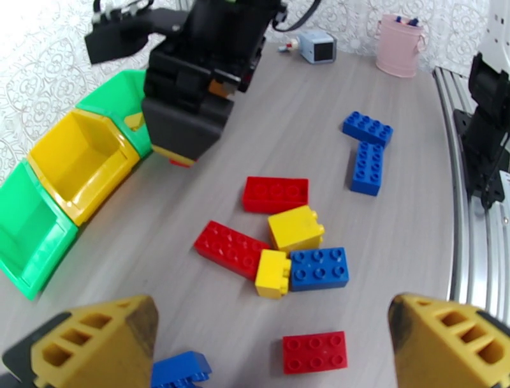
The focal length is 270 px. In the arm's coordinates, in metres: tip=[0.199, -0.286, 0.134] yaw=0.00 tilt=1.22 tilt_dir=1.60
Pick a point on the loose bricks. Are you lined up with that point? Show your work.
Loose bricks: pixel (276, 194)
Going straight down, the gripper lands at: (281, 348)
Error right in the image ≈ -0.001 m
Error up in the image ≈ 0.147 m
Image right, in the arm's axes = (cos(yaw), sin(yaw)) = (cos(0.00), sin(0.00)) = (1.000, 0.000)
Image up, in the arm's axes = (-sin(yaw), cos(yaw)) = (0.000, 1.000)
Move = error right · image right + error up · image up = -0.001 · (1.000, 0.000) + 0.147 · (0.000, 1.000) = (-0.001, 0.147) m
New position = tip + move = (0.199, -0.286) + (-0.001, 0.147) = (0.198, -0.139) m
Length of the move = √((-0.001)² + 0.147²) = 0.147 m
Lined up (within 0.02 m)? 0.147 ≥ 0.02, so no
